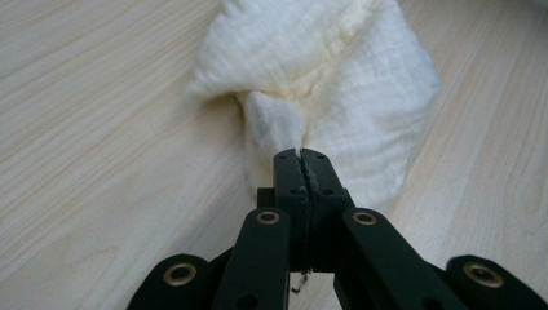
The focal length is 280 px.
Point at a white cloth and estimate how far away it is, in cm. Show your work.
Pixel: (322, 62)
Edges: (193, 73), (426, 111)
Size in pixels = √((426 − 193)² + (111 − 73)²) = 236 px
Physical size ≈ 13.1 cm
Distance from the camera = focal length × physical size / size in pixels = 280 × 13.1 / 236 = 15.5 cm
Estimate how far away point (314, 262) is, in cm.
7.9
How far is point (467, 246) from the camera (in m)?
0.15
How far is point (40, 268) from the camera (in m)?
0.13
